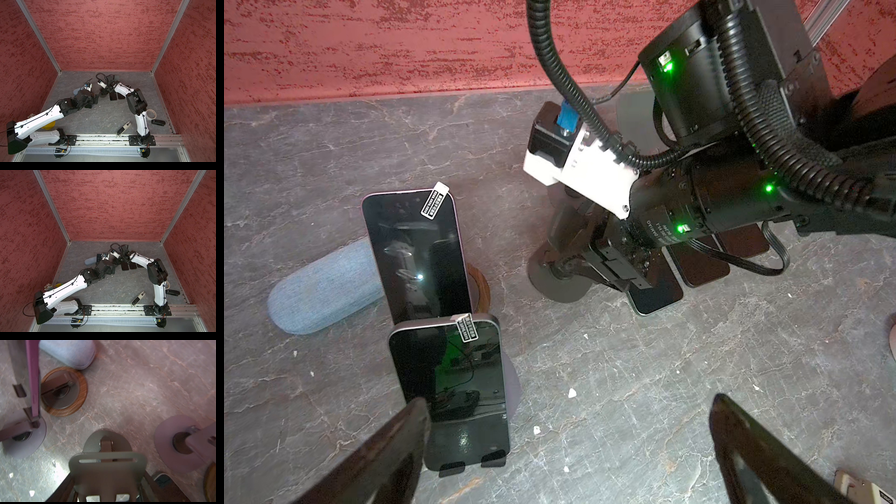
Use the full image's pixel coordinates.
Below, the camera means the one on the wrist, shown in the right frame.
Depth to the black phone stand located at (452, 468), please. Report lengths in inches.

9.8

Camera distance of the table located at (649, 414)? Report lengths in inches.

12.0

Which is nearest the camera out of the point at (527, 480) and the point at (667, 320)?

point at (527, 480)

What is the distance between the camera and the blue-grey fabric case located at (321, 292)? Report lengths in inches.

11.9

